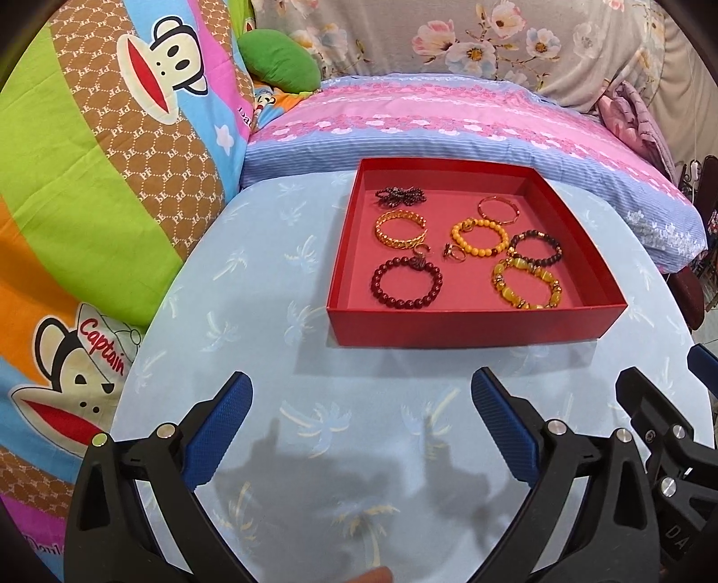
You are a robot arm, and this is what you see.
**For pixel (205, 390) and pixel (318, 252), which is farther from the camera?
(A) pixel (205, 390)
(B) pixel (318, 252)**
(B)

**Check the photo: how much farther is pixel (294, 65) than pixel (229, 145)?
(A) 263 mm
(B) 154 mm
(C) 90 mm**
(A)

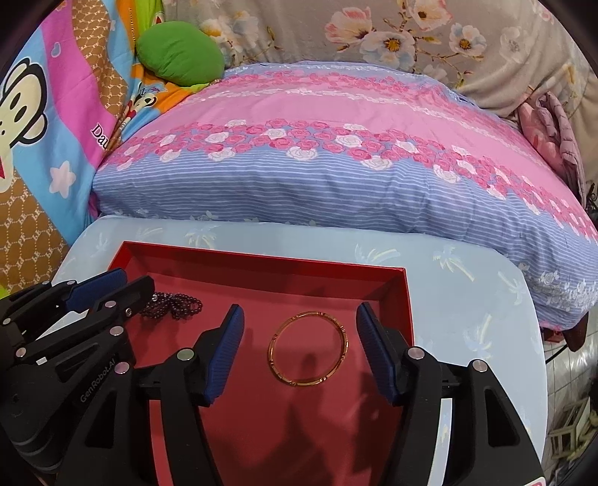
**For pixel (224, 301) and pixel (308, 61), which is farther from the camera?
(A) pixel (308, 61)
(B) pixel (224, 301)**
(A)

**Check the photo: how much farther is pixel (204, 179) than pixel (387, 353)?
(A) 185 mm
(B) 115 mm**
(A)

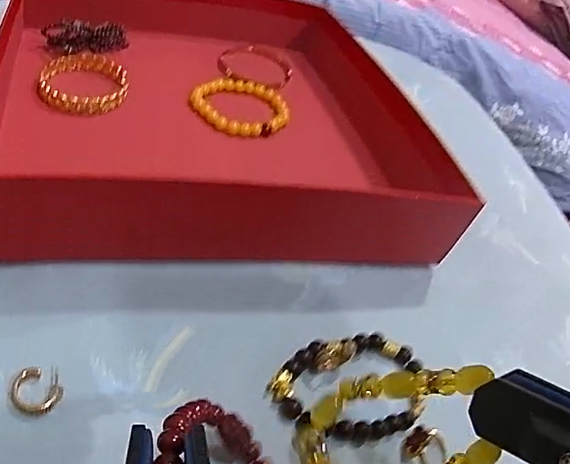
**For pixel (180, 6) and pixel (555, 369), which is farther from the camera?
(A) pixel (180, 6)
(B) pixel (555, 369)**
(A)

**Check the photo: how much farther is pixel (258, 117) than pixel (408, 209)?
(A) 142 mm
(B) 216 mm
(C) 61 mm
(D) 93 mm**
(D)

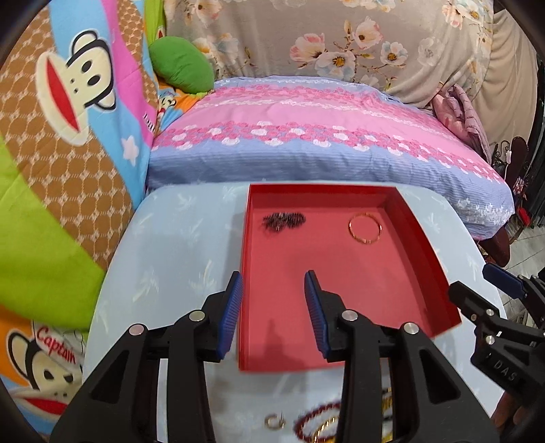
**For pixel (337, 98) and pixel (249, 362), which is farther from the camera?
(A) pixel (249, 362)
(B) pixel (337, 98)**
(B)

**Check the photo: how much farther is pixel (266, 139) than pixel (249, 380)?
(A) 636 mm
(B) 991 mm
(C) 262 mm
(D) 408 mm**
(C)

